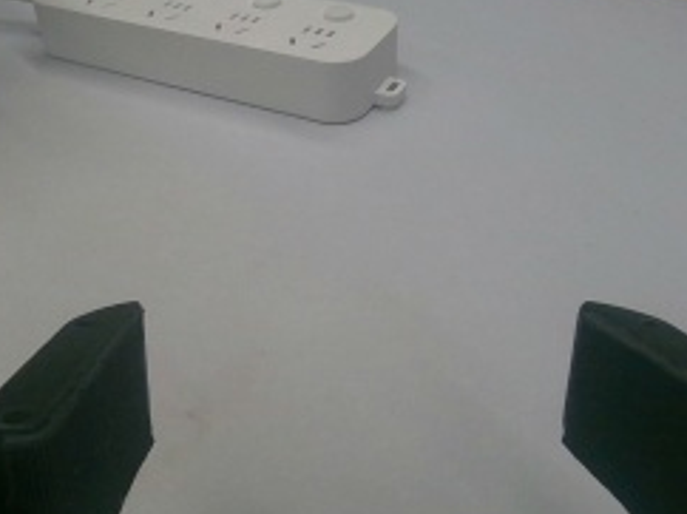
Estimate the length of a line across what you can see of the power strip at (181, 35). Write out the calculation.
Physical size: about 19.4 cm
Edges: (38, 10), (396, 73)
Size in the image = sqrt((396 - 38)^2 + (73 - 10)^2) = 364 px
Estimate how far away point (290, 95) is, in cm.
28.7
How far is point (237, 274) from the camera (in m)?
0.220
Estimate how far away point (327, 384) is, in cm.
18.5
